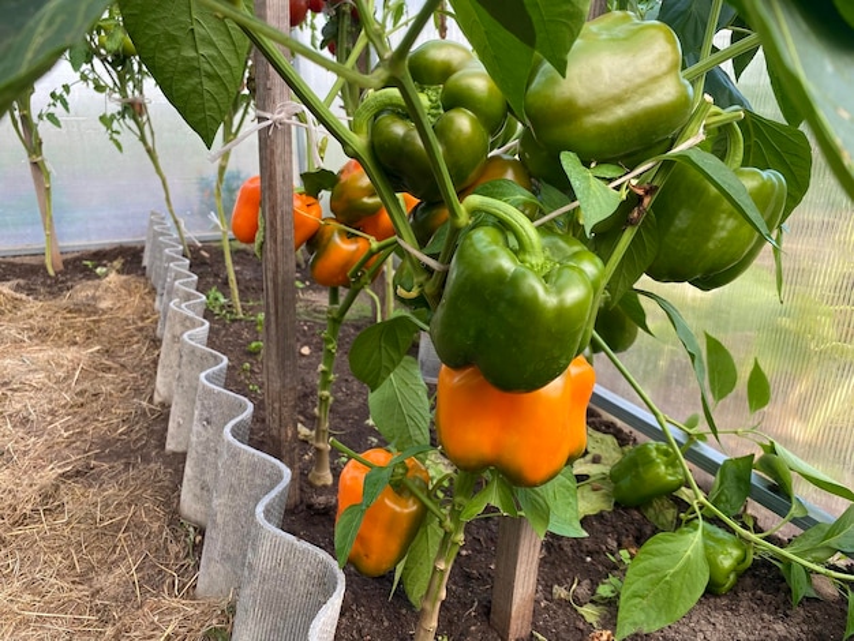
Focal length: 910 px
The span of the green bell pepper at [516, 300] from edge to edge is 87 mm.
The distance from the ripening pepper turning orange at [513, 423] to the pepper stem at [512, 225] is 125 mm.
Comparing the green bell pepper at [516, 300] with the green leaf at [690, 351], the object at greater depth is the green leaf.
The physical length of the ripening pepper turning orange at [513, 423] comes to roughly 87 mm.
